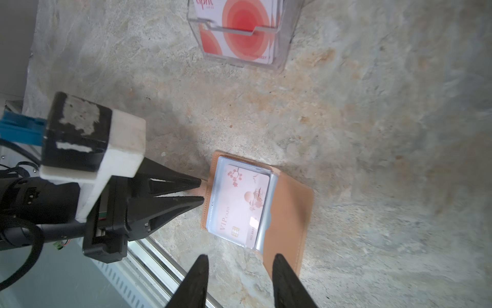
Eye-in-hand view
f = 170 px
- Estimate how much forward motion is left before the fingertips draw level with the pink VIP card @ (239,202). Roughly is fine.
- About 12 cm, forward only.
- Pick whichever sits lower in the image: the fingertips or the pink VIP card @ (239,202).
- The fingertips are lower in the image.
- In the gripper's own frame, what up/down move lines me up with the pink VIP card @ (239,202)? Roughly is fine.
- Move 5 cm down.
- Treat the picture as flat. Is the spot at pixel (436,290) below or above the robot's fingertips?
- The spot at pixel (436,290) appears below the robot's fingertips in the picture.
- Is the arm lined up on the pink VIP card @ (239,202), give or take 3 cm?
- No
